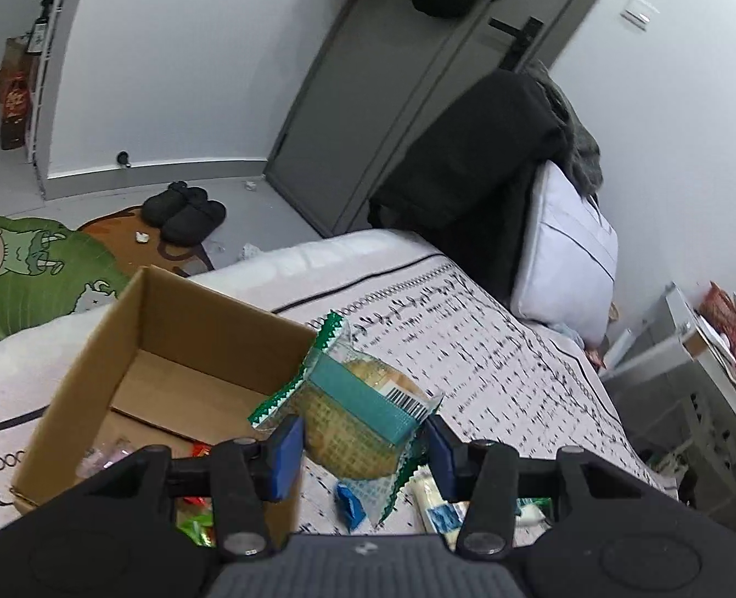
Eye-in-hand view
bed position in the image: (506, 355)
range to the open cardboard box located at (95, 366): 8.8 in
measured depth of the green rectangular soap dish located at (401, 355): green rectangular soap dish not visible
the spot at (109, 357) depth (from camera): 9.7 in
